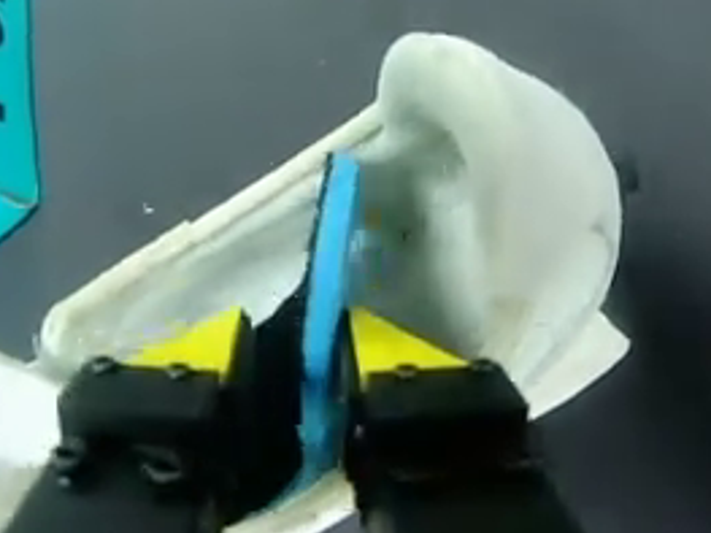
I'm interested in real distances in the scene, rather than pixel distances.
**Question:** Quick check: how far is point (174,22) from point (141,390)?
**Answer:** 25.7 centimetres

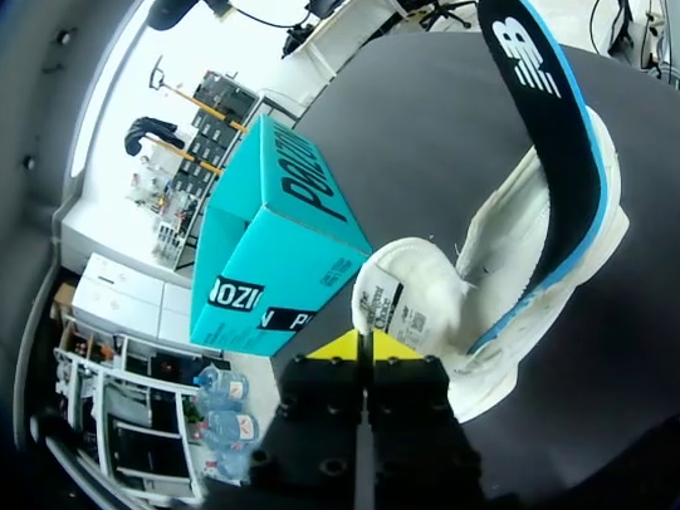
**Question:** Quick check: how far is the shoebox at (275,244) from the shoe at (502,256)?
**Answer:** 22.0 centimetres

